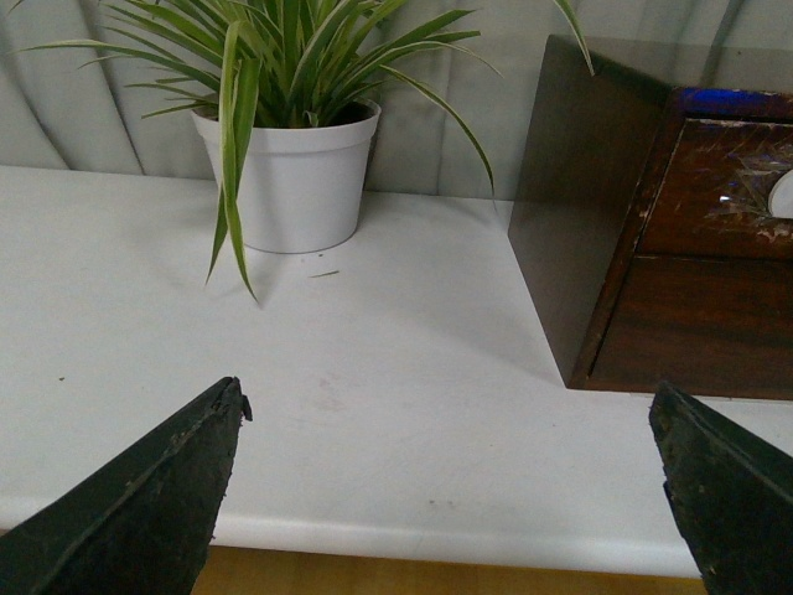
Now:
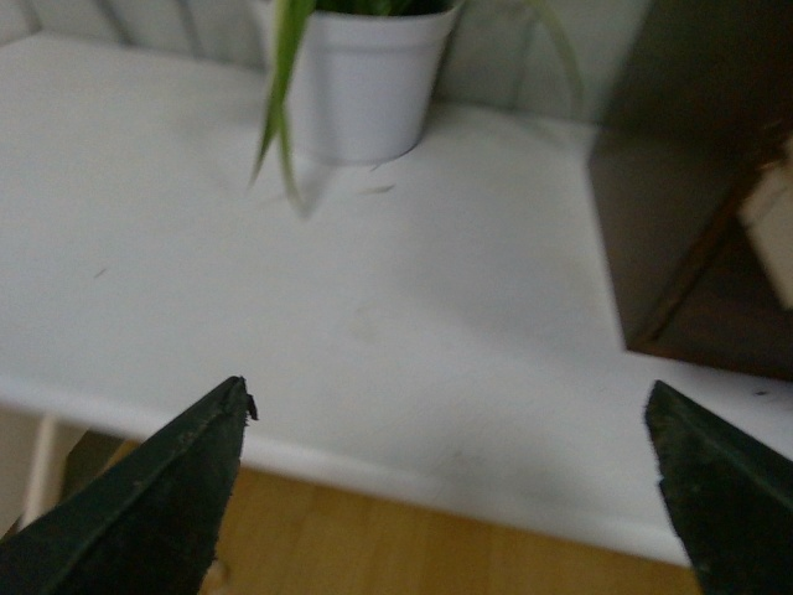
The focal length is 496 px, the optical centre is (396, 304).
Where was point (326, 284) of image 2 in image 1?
[287, 364]
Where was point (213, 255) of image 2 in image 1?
[175, 350]
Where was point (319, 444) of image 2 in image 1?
[298, 512]
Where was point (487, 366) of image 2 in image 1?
[446, 418]
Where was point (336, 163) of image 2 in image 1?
[284, 253]
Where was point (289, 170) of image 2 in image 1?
[242, 263]
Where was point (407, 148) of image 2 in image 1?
[348, 234]
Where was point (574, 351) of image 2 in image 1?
[522, 395]
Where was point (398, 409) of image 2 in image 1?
[370, 469]
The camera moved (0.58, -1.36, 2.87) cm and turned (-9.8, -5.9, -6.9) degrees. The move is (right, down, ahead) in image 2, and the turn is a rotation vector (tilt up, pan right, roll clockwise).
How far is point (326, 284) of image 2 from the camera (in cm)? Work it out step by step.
Match in image 1: (287, 364)
Lens distortion: small
Corrected for the turn = (287, 364) rotated by (9.8, 5.9, 6.9) degrees = (339, 268)
Parallax in y = 268 - 284 = -16 px
Pixels from centre = 268 - 304 = -36 px
Depth = (focal length * move down - pixels from centre * move ahead) / parallax = (496 * (-1.36) - (-36) * 2.87) / (-16) = (-674.56 - (-103.32)) / (-16) = -571.24 / (-16) = 35.7 cm
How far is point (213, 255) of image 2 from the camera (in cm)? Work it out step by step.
Match in image 1: (175, 350)
Lens distortion: small
Corrected for the turn = (175, 350) rotated by (9.8, 5.9, 6.9) degrees = (234, 242)
Parallax in x = 234 - 213 = 21 px
Pixels from centre = 234 - 396 = -162 px
Depth = (focal length * move right - pixels from centre * move ahead) / parallax = (496 * 0.58 - (-162) * 2.87) / 21 = (287.68 - (-464.94)) / 21 = 752.62 / 21 = 35.8 cm
